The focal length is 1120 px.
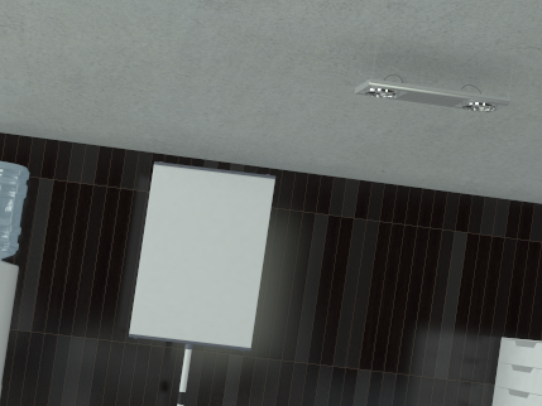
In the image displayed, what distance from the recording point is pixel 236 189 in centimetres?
611

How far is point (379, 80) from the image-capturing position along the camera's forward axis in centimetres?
472

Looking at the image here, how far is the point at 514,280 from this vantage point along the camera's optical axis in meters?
6.84

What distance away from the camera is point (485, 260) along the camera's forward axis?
6814mm

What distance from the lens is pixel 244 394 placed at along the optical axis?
645 centimetres

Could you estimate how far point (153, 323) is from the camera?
235 inches

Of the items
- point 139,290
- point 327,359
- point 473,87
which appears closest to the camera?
point 473,87

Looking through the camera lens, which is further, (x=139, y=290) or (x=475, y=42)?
(x=139, y=290)

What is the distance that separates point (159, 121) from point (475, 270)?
216cm

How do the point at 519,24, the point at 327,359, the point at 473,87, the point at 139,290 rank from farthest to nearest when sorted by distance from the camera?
the point at 327,359 > the point at 139,290 > the point at 473,87 > the point at 519,24

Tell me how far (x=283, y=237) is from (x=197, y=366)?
90 cm

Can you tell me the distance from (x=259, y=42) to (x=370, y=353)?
8.13 feet

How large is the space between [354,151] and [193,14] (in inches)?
72.4

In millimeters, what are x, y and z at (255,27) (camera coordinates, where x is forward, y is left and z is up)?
(4656, 67, 716)

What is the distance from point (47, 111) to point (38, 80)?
1.54ft

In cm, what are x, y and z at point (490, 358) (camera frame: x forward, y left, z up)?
(678, -129, -93)

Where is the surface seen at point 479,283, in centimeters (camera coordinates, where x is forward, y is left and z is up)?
(680, -122, -48)

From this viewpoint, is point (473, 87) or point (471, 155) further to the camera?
point (471, 155)

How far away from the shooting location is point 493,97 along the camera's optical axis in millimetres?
4814

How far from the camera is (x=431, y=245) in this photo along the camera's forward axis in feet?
22.1

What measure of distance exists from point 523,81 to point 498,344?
2.23 meters

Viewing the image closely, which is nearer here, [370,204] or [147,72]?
[147,72]

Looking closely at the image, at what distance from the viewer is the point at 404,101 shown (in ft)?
17.6
